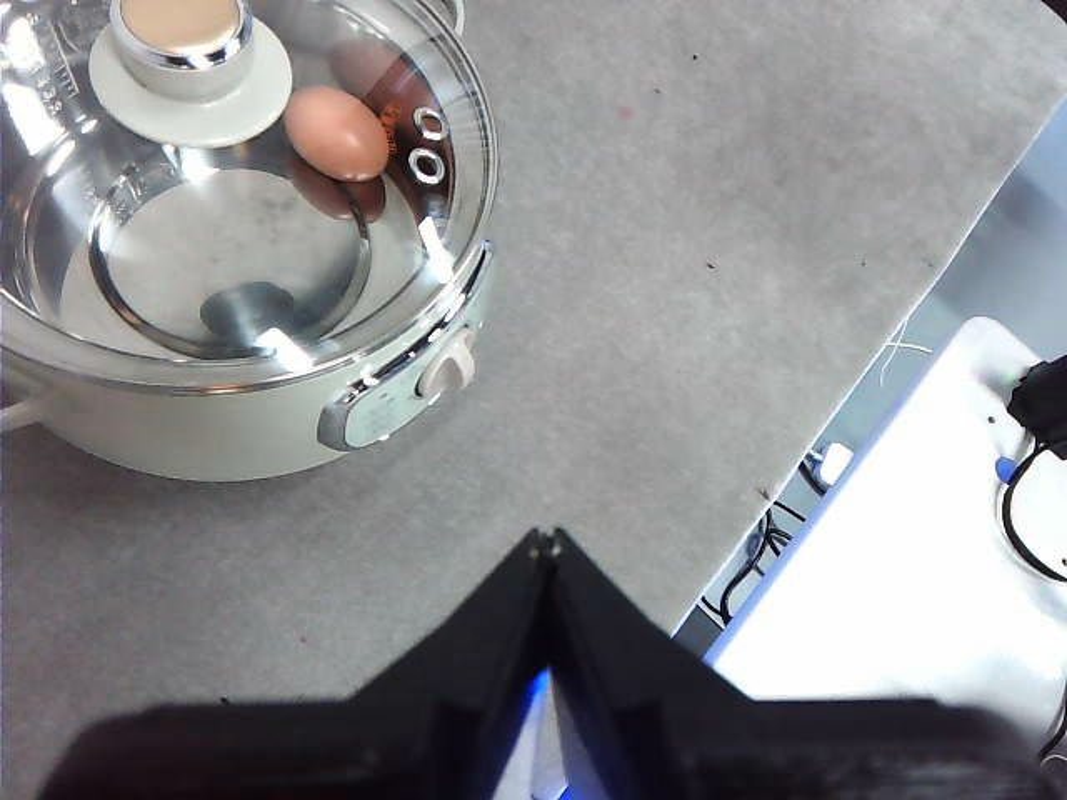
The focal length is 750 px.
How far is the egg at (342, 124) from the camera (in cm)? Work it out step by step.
True size ≈ 4.1 cm
Edge pixels: (315, 165), (359, 100)
Size in the image = √((359 − 315)² + (165 − 100)²) = 78 px
Distance = focal length × true size ÷ size in the image = 750 × 4.1 ÷ 78 = 39.4 cm
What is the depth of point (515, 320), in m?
0.472
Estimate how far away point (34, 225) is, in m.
0.351
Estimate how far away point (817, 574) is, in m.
0.532
